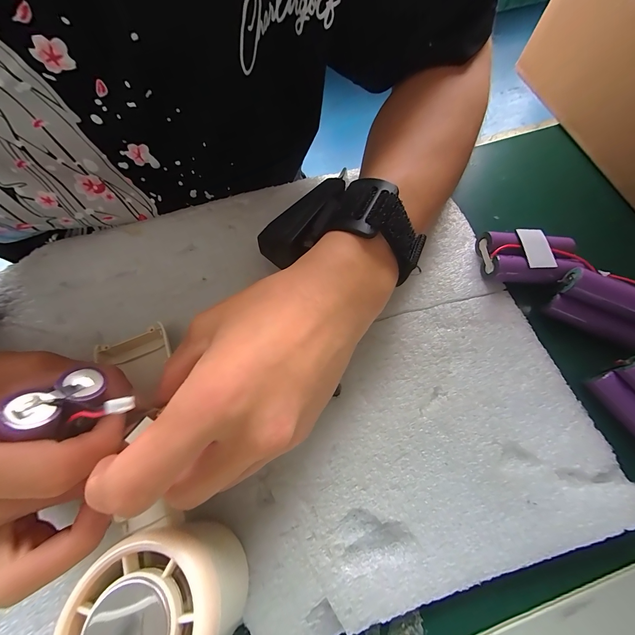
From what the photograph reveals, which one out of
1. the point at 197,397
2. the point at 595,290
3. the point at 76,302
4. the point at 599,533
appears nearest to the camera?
the point at 197,397

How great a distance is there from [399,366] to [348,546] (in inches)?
4.00

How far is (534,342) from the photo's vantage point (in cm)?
18.8

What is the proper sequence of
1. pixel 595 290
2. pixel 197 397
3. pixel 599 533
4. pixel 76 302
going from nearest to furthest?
pixel 197 397, pixel 599 533, pixel 595 290, pixel 76 302

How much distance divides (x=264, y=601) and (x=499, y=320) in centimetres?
20.7

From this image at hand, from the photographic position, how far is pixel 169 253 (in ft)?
0.703

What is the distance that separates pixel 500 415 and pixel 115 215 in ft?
0.947

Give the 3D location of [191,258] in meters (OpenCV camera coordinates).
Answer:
(-0.093, -0.044, 0.213)

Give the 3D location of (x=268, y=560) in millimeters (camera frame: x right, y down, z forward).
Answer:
(-25, 126, 151)

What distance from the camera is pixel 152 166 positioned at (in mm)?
222

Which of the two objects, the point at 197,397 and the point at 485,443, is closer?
the point at 197,397

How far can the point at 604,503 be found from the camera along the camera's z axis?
151 mm

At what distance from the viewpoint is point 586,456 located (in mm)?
160

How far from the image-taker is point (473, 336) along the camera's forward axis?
18.8cm

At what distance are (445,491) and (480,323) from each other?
0.341ft

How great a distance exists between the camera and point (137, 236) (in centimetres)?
22.1

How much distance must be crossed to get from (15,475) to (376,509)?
158mm

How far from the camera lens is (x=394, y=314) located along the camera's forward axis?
19.4 centimetres

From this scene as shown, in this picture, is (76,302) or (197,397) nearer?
(197,397)

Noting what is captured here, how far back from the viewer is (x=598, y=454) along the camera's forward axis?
0.160 meters

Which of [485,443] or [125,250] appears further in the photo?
[125,250]

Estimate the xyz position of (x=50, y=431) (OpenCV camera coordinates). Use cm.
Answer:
(-10.8, 4.6, 11.8)

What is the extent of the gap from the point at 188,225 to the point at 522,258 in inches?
9.46
